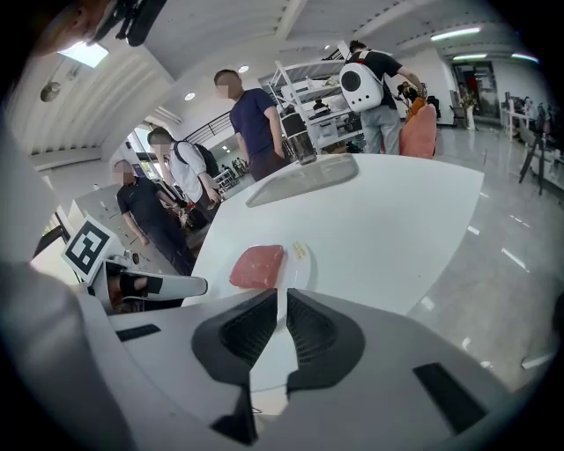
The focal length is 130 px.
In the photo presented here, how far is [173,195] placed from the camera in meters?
2.47

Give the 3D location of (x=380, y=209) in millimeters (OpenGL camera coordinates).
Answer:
(147, 20, -167)

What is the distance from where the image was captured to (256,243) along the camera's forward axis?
0.780 ft

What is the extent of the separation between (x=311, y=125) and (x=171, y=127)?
19.244ft

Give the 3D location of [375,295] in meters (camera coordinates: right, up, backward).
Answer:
(0.083, -0.063, -0.092)

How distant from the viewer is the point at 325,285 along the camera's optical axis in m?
0.12

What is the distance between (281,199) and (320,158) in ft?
1.09

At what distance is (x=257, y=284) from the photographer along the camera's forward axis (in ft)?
0.45

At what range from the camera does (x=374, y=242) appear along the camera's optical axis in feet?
0.44

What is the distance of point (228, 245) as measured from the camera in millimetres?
282

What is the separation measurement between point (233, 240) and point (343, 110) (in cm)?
230.5

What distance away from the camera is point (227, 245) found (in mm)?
284

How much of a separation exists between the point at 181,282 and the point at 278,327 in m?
0.12

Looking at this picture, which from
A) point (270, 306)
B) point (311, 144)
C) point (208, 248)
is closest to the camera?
point (270, 306)

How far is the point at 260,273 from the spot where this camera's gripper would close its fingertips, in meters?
0.04

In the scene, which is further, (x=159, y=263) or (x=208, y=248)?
(x=159, y=263)

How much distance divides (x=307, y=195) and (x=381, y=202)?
0.511ft

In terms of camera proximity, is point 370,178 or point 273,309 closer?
point 273,309

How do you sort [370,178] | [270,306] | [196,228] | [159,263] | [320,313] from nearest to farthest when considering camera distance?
[320,313] < [270,306] < [370,178] < [159,263] < [196,228]

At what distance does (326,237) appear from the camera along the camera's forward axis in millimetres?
175

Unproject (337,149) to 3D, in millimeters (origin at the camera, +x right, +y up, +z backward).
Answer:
(905, 1145, -1823)

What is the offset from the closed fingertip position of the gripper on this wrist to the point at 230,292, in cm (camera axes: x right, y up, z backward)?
(-6.0, -4.2, -5.7)

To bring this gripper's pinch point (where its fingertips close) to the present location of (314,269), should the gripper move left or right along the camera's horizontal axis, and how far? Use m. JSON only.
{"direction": "right", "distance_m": 0.045}

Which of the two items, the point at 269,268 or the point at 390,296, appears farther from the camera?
the point at 269,268

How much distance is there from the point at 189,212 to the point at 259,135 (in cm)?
215.9

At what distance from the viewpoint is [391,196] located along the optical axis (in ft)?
0.57

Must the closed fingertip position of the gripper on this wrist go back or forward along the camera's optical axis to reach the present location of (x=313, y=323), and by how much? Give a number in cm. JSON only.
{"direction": "back", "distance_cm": 3.6}
